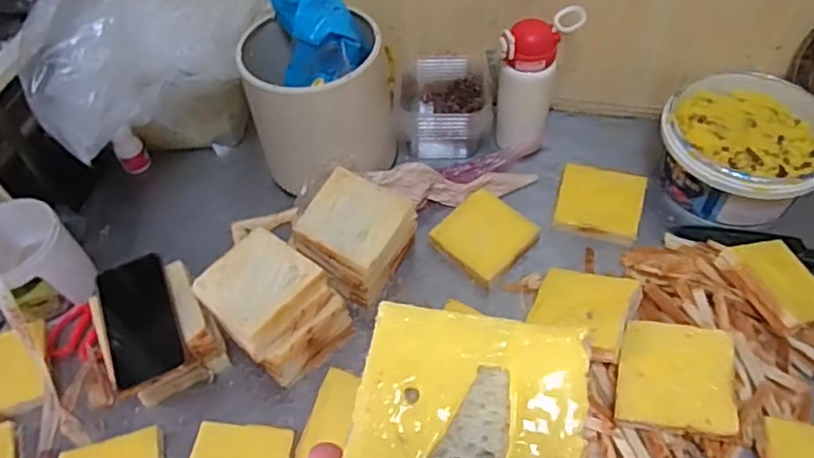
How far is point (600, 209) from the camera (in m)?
0.829
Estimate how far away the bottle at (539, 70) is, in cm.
84.0
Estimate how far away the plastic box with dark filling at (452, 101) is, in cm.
91.6
